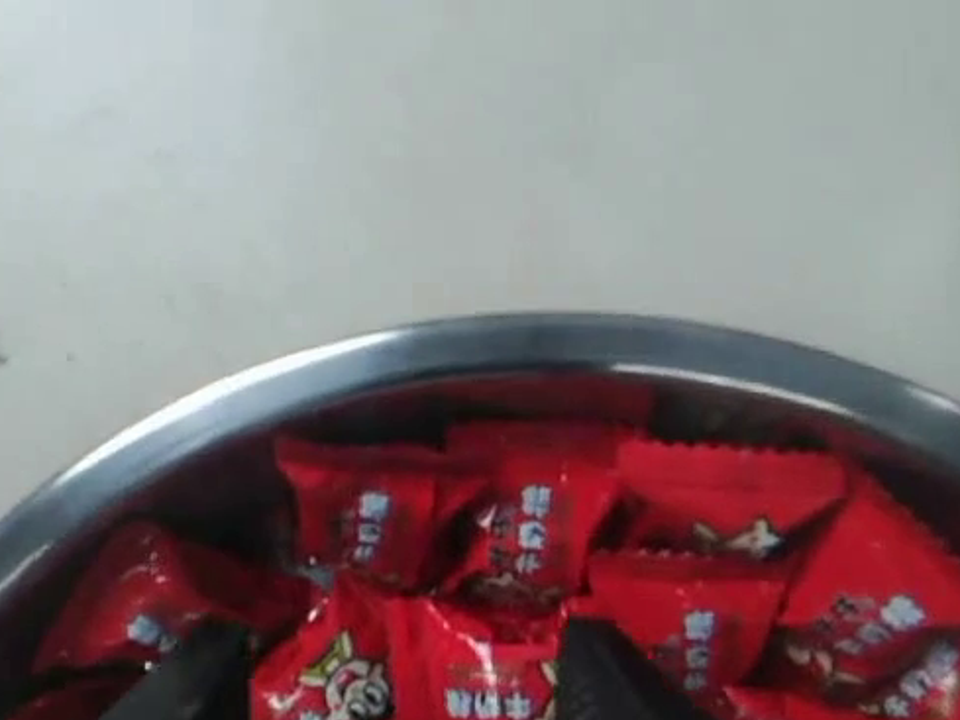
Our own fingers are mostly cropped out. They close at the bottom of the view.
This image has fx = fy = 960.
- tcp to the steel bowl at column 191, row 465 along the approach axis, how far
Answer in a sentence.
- Counting only the direction the gripper points, the steel bowl at column 191, row 465 is ahead of the jaw tips by 2.5 centimetres.
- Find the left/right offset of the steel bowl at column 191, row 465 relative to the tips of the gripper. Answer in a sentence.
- The lateral shift required before the jaws line up with the steel bowl at column 191, row 465 is 3.0 centimetres left.
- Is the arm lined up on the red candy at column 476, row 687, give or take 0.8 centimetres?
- Nope.
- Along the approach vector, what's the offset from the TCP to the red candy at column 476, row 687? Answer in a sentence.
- The remaining forward travel before the fingers are even with the red candy at column 476, row 687 is 2.1 centimetres.
